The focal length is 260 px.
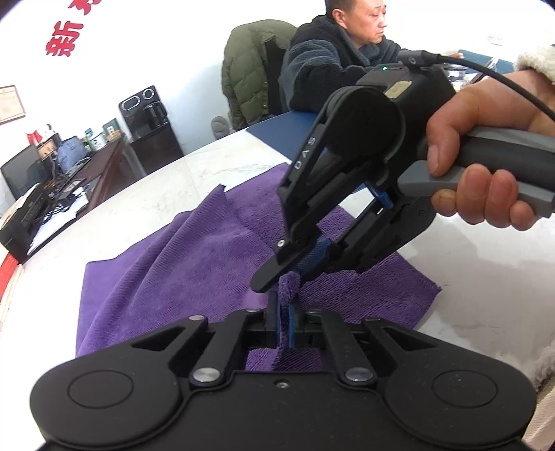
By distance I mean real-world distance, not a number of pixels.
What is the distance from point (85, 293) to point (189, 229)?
19.9 cm

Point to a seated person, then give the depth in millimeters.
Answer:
[333, 62], 551 millimeters

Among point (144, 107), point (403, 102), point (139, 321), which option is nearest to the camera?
point (403, 102)

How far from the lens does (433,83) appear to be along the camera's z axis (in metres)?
0.137

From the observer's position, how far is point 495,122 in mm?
108

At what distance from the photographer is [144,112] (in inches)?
57.04

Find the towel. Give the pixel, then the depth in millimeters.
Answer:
[180,264], 296 millimeters

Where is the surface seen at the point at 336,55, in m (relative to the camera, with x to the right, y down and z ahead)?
(0.149, -0.531, 0.594)

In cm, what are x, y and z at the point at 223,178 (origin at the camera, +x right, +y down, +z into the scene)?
(-10.4, -11.3, 43.5)

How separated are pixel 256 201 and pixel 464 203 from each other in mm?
273

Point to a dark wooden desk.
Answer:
(104, 167)

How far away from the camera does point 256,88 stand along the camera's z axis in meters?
1.005

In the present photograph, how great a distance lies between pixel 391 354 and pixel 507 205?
11.1 cm

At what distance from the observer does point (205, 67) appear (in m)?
1.528

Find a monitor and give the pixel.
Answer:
(23,170)

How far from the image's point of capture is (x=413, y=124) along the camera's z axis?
0.487ft

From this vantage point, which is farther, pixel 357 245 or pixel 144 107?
pixel 144 107

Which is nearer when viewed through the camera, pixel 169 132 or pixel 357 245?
pixel 357 245

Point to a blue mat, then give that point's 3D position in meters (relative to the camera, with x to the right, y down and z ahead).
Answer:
[284,135], at (0.002, -0.222, 0.512)

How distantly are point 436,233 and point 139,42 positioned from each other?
204.0 centimetres

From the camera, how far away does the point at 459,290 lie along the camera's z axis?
0.197 meters

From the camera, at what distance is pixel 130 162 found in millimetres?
1562
